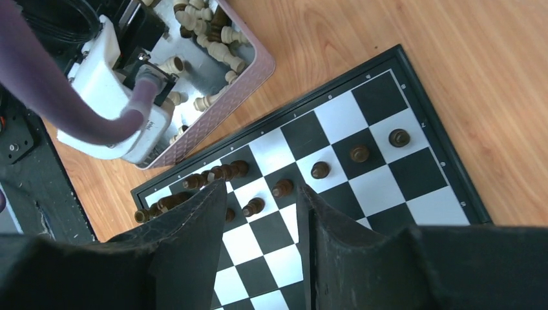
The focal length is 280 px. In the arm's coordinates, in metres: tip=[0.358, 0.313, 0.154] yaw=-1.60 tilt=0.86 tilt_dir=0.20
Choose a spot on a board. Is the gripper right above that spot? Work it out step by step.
Board: pixel (406, 188)
Spot straight below the gripper: (297, 167)
Error right in the picture ~ 0.094 m
Error up in the picture ~ -0.016 m
Picture right, in the arm's axes = (cos(yaw), sin(yaw)) = (cos(-1.60), sin(-1.60)) = (-0.029, -1.000)
Picture up, in the arm's axes = (-sin(yaw), cos(yaw)) = (1.000, -0.029)
Move = error right * picture right + error up * picture up = 0.094 * (-0.029, -1.000) + (-0.016) * (1.000, -0.029) = (-0.019, -0.094) m
Target = tip + move = (0.358, 0.313) + (-0.019, -0.094) = (0.339, 0.219) m
Length of the move = sqrt((-0.019)**2 + (-0.094)**2) = 0.096 m
Lined up (within 0.02 m)? 0.096 >= 0.02, so no
